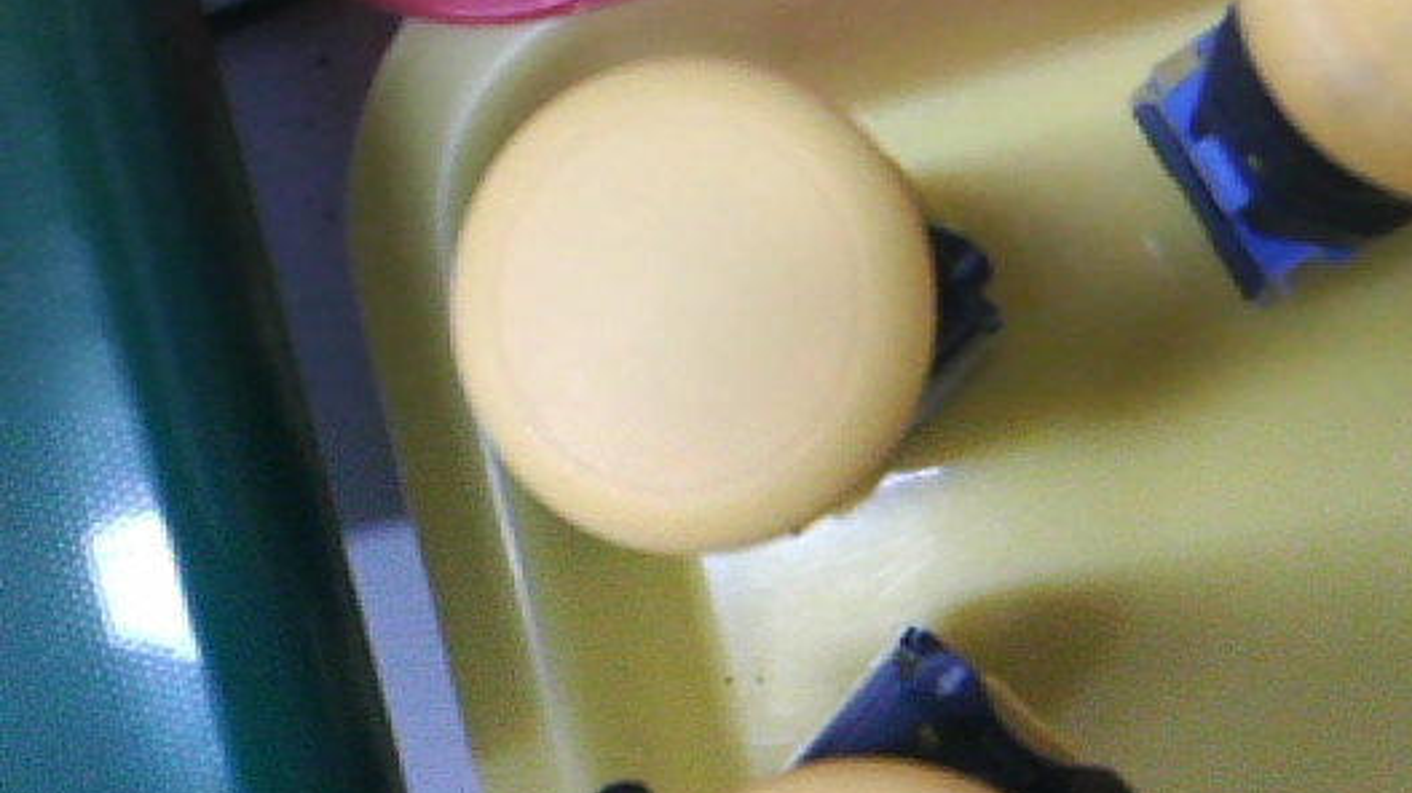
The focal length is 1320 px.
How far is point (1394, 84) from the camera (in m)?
0.09
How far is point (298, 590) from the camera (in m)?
0.12
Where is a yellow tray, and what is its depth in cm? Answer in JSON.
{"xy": [1343, 563], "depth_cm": 16.8}
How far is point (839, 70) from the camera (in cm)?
16.6
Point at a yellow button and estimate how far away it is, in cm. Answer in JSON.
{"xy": [692, 271], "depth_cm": 9.9}
